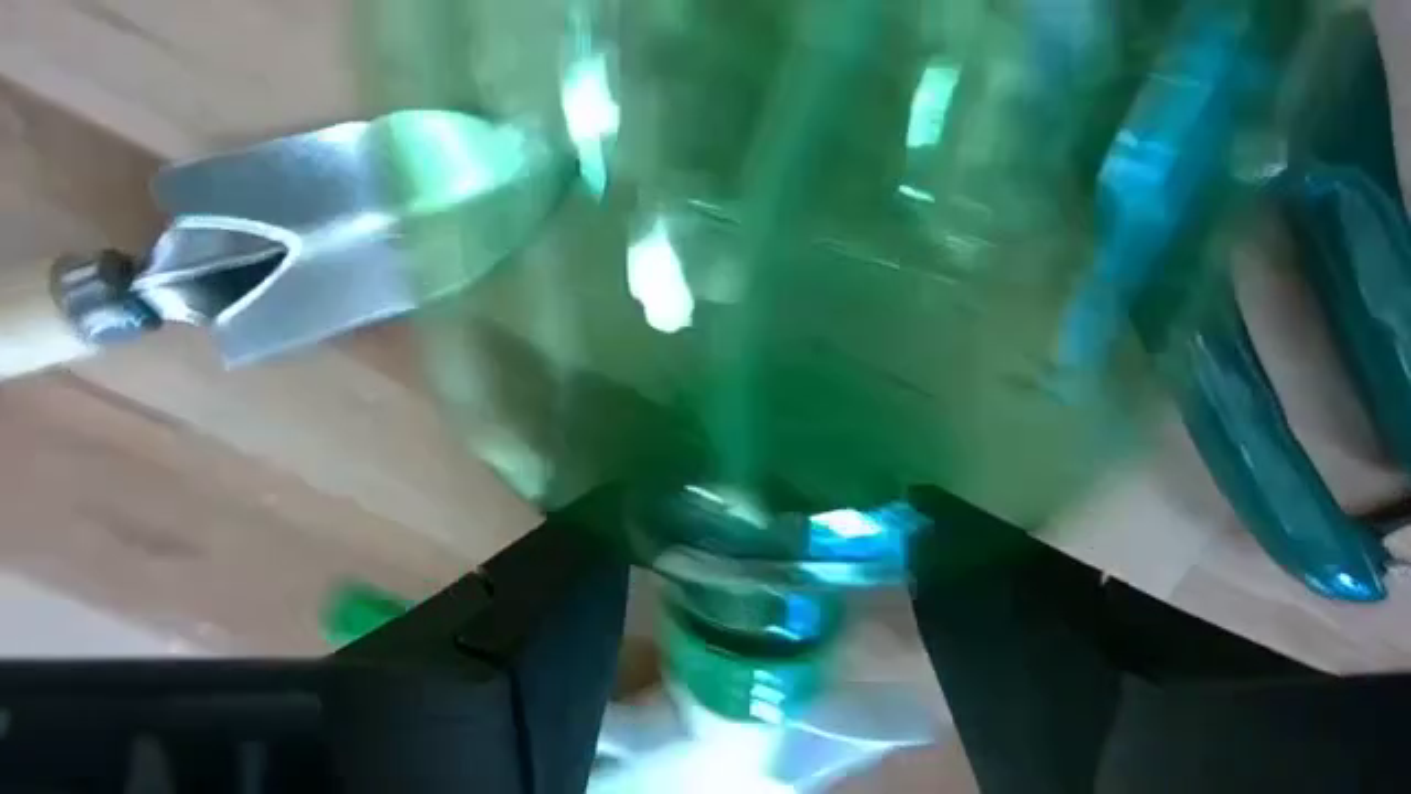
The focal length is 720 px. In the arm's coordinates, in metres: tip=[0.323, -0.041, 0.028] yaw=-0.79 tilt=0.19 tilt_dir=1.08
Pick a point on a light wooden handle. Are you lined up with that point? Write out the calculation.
Light wooden handle: pixel (40, 342)
Spot straight below the gripper: (772, 479)
Gap right in the image ≈ -0.134 m
Gap up in the image ≈ 0.027 m
Image right, in the arm's axes = (cos(yaw), sin(yaw)) = (cos(-0.79), sin(-0.79)) = (0.704, -0.710)
Image up, in the arm's axes = (-sin(yaw), cos(yaw)) = (0.710, 0.704)
Move = gap right × image right + gap up × image up = -0.134 × (0.704, -0.710) + 0.027 × (0.710, 0.704) = (-0.075, 0.114) m
Goal = tip + move = (0.323, -0.041) + (-0.075, 0.114) = (0.248, 0.073) m
Distance to move = √((-0.075)² + 0.114²) = 0.136 m
Lined up (within 0.02 m)? 0.136 ≥ 0.02, so no
